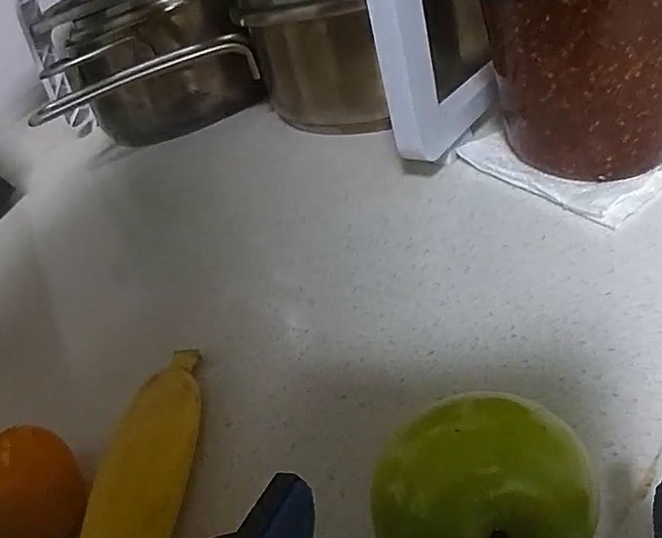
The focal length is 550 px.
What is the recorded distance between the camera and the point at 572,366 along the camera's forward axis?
0.533 ft

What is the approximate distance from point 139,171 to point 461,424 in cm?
33.6

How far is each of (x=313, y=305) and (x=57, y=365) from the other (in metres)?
0.135

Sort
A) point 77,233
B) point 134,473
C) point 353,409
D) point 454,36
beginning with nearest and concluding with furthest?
point 134,473 → point 353,409 → point 454,36 → point 77,233

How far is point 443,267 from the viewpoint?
21.5 cm

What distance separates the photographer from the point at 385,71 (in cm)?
22.3

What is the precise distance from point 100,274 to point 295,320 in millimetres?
141

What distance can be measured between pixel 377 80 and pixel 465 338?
6.74 inches

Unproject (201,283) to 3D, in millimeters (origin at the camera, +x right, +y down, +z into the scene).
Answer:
(-61, 6, 254)

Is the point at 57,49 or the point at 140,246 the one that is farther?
the point at 57,49

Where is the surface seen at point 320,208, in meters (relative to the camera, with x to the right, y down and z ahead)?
(-0.006, -0.029, 0.271)

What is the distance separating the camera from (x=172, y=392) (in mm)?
181

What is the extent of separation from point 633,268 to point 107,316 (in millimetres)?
238

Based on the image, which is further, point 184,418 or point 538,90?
point 538,90

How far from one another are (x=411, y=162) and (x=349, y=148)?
4.5 cm

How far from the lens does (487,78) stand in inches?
10.70

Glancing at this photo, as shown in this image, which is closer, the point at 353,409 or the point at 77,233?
the point at 353,409

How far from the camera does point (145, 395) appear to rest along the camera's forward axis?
7.16 inches

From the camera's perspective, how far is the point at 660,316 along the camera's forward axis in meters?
0.166

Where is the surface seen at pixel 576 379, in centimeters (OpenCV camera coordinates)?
(7.6, 3.4, 15.9)

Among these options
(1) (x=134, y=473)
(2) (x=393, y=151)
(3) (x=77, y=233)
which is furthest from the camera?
(3) (x=77, y=233)

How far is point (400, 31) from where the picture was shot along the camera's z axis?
0.679ft

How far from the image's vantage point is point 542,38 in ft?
0.633
